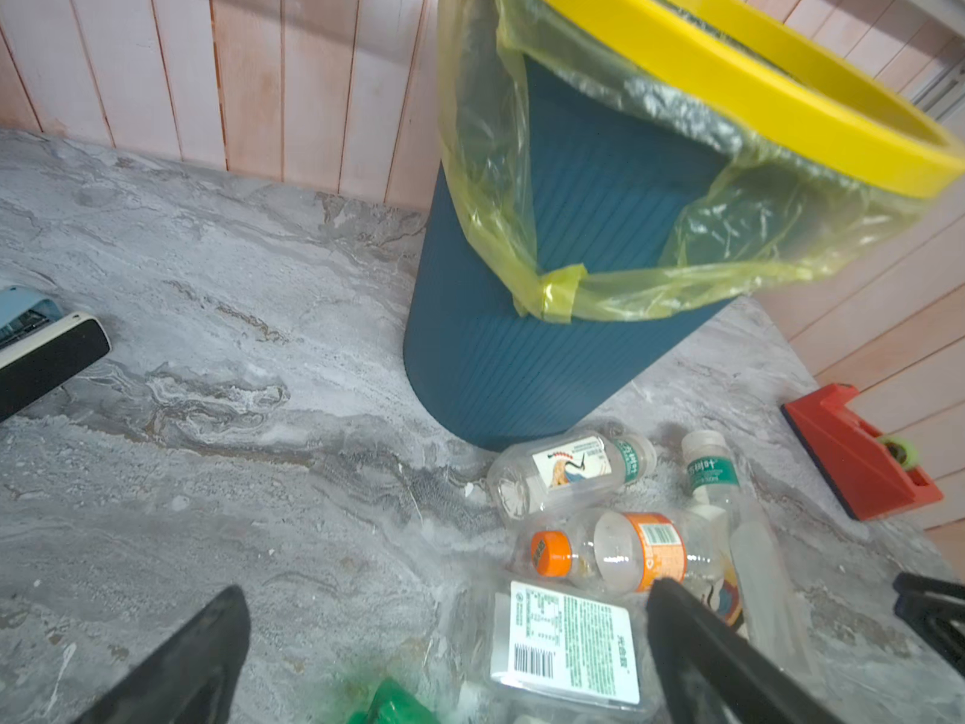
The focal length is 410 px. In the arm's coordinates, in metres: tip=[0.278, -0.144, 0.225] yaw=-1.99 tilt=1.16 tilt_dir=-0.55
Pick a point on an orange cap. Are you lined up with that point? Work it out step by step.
Orange cap: pixel (550, 541)
Where the gripper would land, going straight down: (343, 683)
Gap right in the picture ≈ 0.134 m
Gap up in the picture ≈ 0.078 m
Picture right, in the arm's axes = (cos(yaw), sin(yaw)) = (cos(-1.99), sin(-1.99)) = (-0.407, -0.913)
Picture up, in the arm's axes = (-sin(yaw), cos(yaw)) = (0.913, -0.407)
Move = gap right × picture right + gap up × picture up = 0.134 × (-0.407, -0.913) + 0.078 × (0.913, -0.407) = (0.017, -0.154) m
New position = tip + move = (0.278, -0.144) + (0.017, -0.154) = (0.295, -0.298) m
Distance to move = √(0.017² + (-0.154)²) = 0.155 m
Lined up (within 0.02 m)? 0.155 ≥ 0.02, so no
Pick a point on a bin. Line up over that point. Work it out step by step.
Bin: pixel (678, 161)
Where the gripper would land, going straight down: (343, 683)
Gap right in the picture ≈ 0.079 m
Gap up in the picture ≈ 0.139 m
Picture right, in the arm's axes = (cos(yaw), sin(yaw)) = (cos(-1.99), sin(-1.99)) = (-0.407, -0.913)
Picture up, in the arm's axes = (-sin(yaw), cos(yaw)) = (0.913, -0.407)
Move = gap right × picture right + gap up × picture up = 0.079 × (-0.407, -0.913) + 0.139 × (0.913, -0.407) = (0.095, -0.129) m
New position = tip + move = (0.278, -0.144) + (0.095, -0.129) = (0.373, -0.273) m
Distance to move = √(0.095² + (-0.129)²) = 0.160 m
Lined up before moving (within 0.02 m)? 0.160 ≥ 0.02, so no
